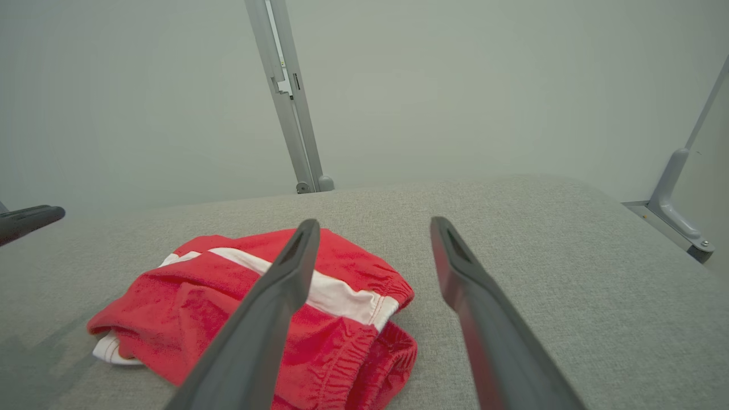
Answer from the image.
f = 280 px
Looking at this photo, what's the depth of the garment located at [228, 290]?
0.213 m
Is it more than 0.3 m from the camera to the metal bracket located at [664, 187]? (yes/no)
yes
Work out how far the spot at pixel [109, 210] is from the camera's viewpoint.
0.824 m
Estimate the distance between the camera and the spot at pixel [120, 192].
0.792 m
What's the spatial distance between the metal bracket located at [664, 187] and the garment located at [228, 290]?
1.065 m
